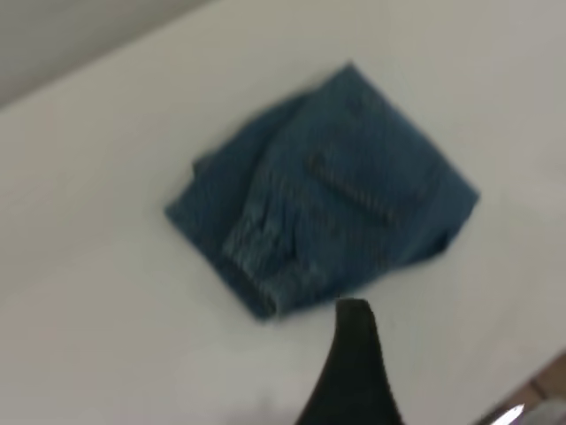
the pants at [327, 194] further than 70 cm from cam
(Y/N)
N
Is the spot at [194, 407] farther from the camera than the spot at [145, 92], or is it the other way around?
the spot at [145, 92]
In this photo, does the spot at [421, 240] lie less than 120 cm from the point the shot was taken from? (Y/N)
Y
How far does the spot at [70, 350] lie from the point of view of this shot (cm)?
54.3 cm
